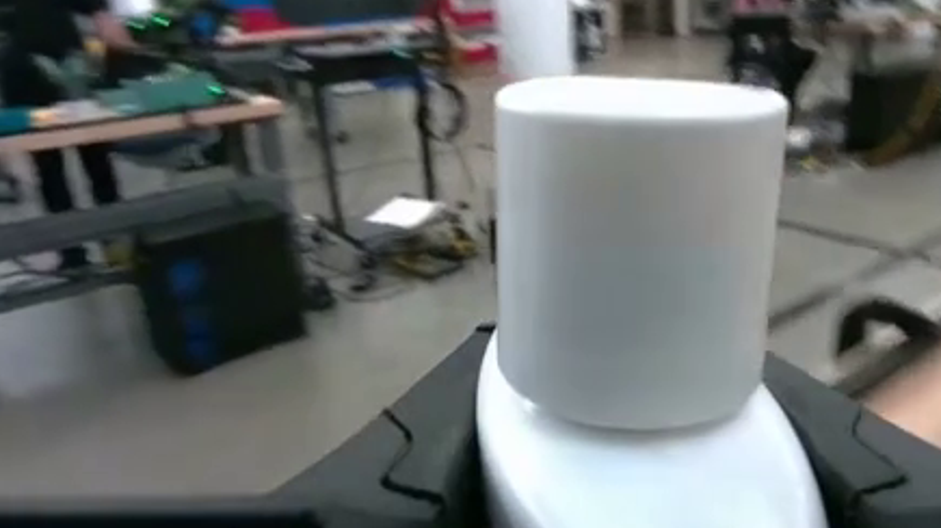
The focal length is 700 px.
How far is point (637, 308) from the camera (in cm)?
6.6
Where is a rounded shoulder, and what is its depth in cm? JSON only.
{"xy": [554, 481], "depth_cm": 6.8}
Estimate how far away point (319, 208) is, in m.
3.565
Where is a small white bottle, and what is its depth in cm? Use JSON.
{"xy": [637, 265], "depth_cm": 6.5}
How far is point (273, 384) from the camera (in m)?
2.273
